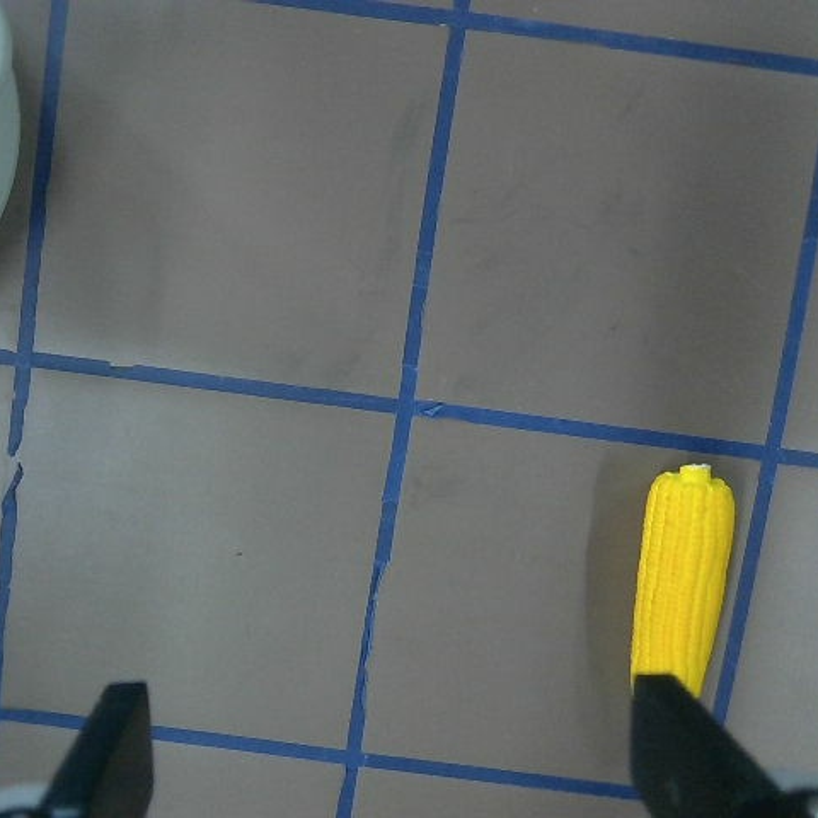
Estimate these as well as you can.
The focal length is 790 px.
**Question:** Is the corn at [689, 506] positioned less than 60 cm from the arm's fingertips?
**Answer:** Yes.

